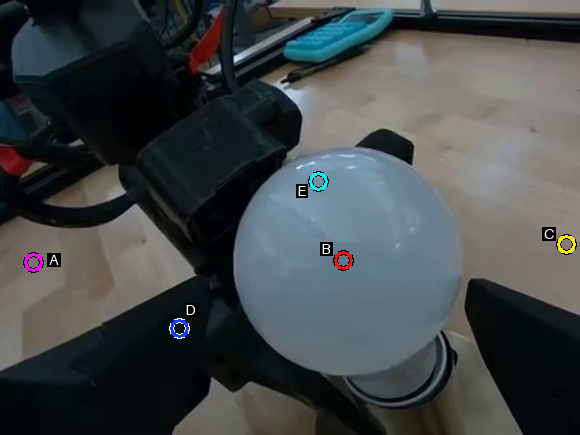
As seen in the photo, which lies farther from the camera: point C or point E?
Point C

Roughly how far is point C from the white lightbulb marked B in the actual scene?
219mm

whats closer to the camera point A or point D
Point D

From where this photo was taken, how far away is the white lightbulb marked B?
87mm

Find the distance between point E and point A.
456mm

